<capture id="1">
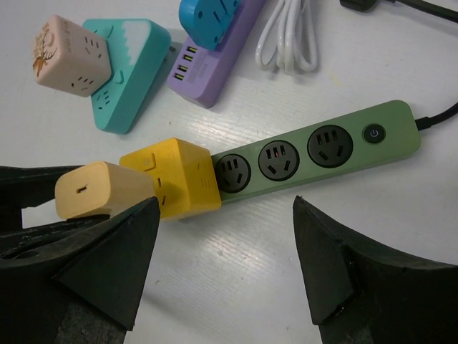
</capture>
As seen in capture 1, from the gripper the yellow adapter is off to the left.
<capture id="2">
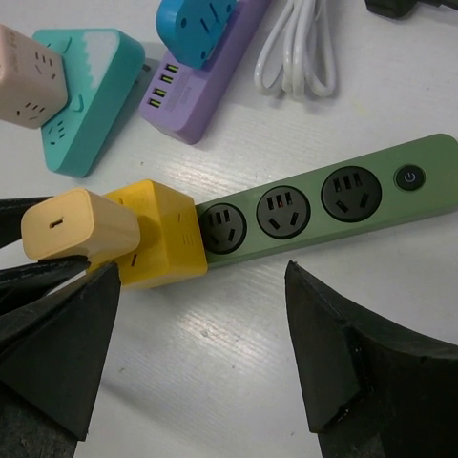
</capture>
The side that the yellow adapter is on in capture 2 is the left.
